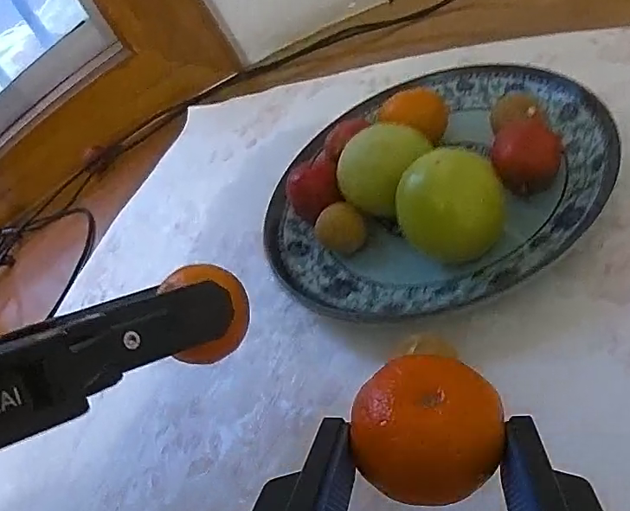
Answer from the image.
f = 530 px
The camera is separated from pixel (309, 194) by 10.3 in.
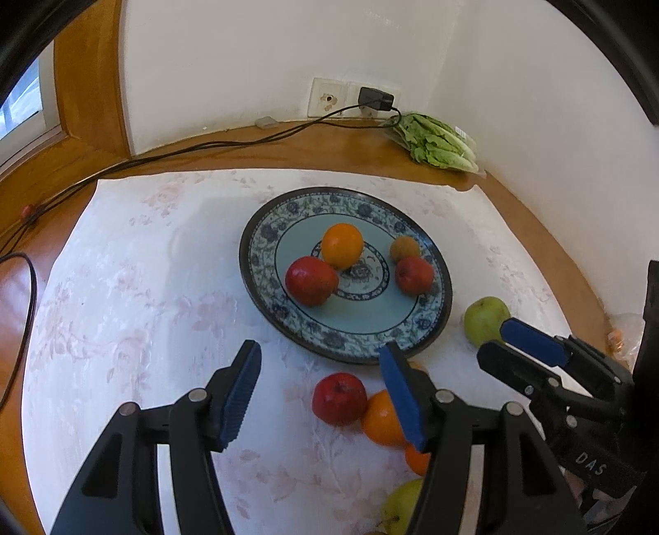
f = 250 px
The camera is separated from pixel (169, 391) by 4.9 in.
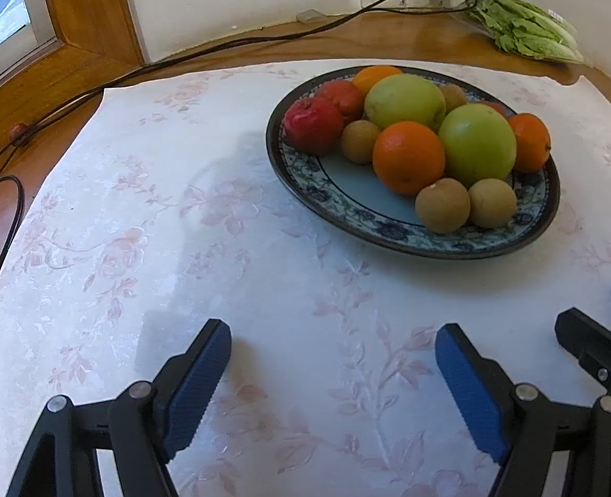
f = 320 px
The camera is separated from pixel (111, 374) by 4.5 in.
